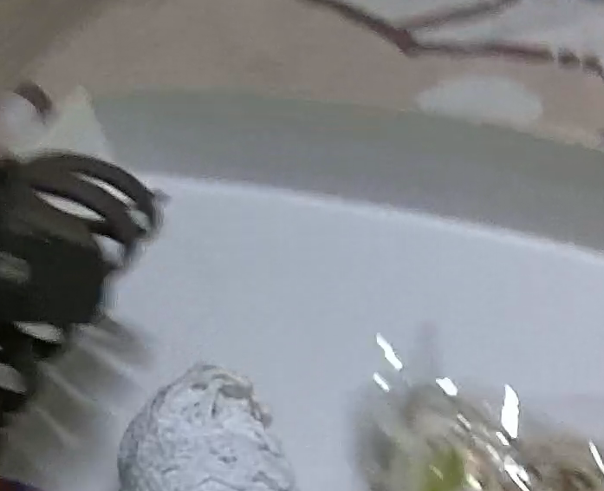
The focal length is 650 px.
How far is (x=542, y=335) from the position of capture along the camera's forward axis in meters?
0.22

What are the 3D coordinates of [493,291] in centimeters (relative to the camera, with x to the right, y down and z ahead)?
(7.3, 1.5, 24.0)

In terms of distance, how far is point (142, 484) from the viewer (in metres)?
0.12

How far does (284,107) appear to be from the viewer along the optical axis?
0.27 meters

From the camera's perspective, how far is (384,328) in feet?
0.77

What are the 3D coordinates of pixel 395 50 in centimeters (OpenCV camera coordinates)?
(5.6, -11.7, 37.0)

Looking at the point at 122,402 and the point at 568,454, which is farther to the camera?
the point at 122,402

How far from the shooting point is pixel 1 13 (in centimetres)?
52.6

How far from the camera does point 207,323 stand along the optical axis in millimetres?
245

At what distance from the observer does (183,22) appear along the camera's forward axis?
407 millimetres

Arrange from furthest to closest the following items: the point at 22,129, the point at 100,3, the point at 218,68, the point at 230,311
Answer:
the point at 100,3 > the point at 218,68 > the point at 22,129 > the point at 230,311

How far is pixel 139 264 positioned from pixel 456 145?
140 millimetres

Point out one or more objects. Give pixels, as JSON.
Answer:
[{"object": "clip", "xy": [42, 301]}]

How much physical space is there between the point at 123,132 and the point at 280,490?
22.5cm

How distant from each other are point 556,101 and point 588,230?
0.347ft

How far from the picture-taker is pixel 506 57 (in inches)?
13.77

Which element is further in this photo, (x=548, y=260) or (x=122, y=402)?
(x=548, y=260)

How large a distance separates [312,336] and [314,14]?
25.0cm
